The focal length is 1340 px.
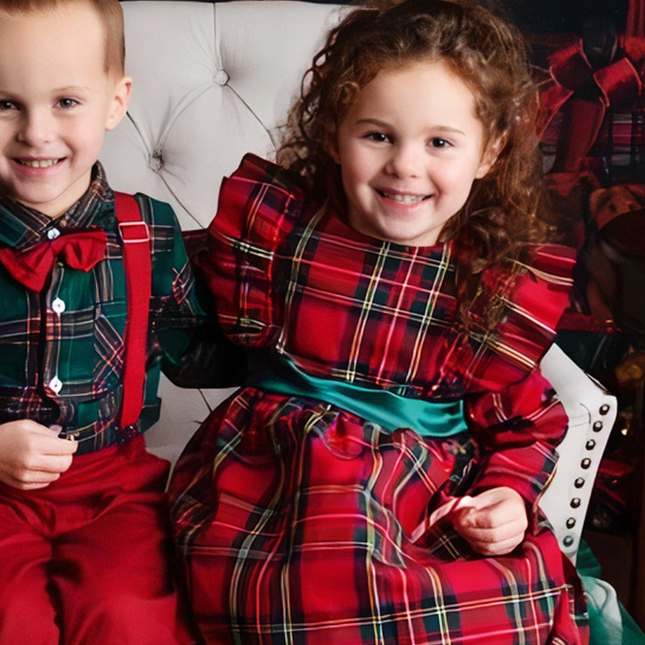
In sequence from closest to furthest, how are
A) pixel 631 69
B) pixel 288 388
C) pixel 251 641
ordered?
pixel 251 641 → pixel 288 388 → pixel 631 69

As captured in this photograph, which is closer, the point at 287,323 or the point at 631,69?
the point at 287,323

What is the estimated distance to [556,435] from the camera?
4.33 feet

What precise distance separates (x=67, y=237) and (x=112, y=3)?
215mm

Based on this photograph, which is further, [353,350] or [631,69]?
[631,69]

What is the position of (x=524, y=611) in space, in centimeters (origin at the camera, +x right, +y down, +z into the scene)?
(17, 25, 115)

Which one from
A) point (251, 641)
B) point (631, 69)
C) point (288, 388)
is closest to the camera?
point (251, 641)

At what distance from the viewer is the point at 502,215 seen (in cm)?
133

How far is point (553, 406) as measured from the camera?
4.36 ft

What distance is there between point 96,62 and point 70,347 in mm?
265

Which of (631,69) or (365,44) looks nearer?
(365,44)

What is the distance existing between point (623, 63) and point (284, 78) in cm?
75

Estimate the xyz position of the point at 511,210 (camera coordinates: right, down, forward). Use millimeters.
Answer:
(182, -107, 1339)

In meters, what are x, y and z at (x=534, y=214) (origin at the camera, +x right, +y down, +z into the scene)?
(0.21, -0.10, 1.35)

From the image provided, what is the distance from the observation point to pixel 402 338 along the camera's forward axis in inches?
50.9

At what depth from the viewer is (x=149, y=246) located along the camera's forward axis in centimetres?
132

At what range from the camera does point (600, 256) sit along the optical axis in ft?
7.70

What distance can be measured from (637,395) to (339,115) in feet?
4.10

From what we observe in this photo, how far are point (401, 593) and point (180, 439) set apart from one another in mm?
574

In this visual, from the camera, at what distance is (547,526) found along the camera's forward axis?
129 centimetres

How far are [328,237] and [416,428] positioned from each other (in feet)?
0.67

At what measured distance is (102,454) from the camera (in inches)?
51.5

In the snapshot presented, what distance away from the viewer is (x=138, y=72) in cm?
177
